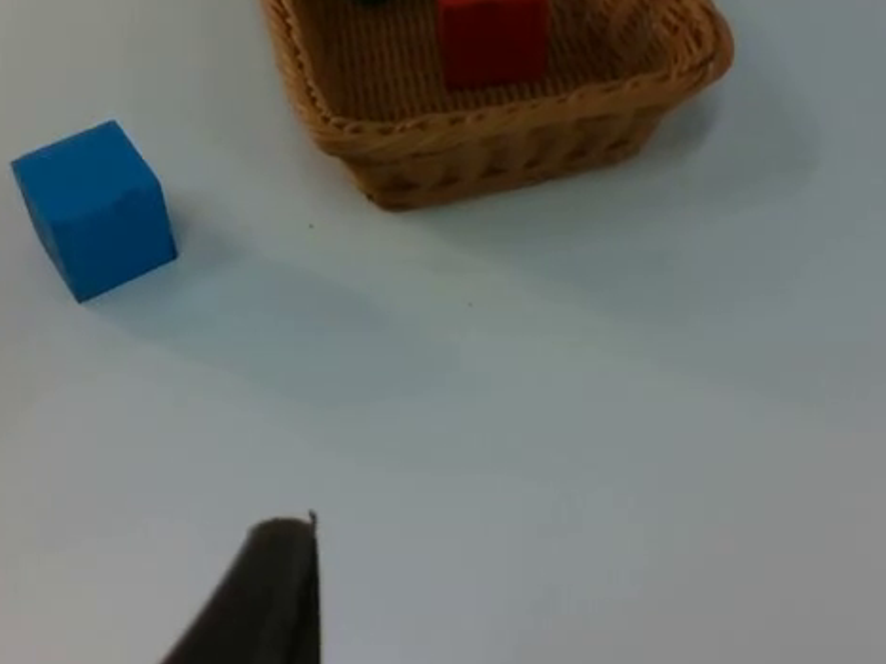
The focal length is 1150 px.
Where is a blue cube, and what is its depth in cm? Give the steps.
Pixel: (93, 194)
Opposite edges: (64, 138), (132, 278)
Apparent size = sqrt((132 - 64)^2 + (278 - 138)^2) = 156 px
True size ≈ 6.7 cm
Depth = focal length * true size / apparent size = 1150 * 6.7 / 156 = 49.4 cm
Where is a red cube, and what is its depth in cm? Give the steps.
Pixel: (494, 14)
Opposite edges: (439, 16), (547, 10)
Apparent size = sqrt((547 - 439)^2 + (16 - 10)^2) = 108 px
True size ≈ 5.1 cm
Depth = focal length * true size / apparent size = 1150 * 5.1 / 108 = 54.3 cm
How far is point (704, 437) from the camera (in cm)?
45.2
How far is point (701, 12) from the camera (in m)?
0.52
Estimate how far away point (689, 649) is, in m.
0.40
